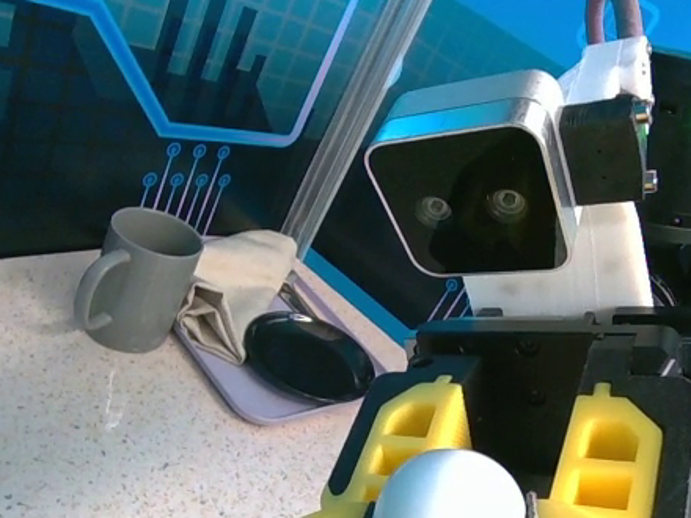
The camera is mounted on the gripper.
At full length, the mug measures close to 13.4 cm.
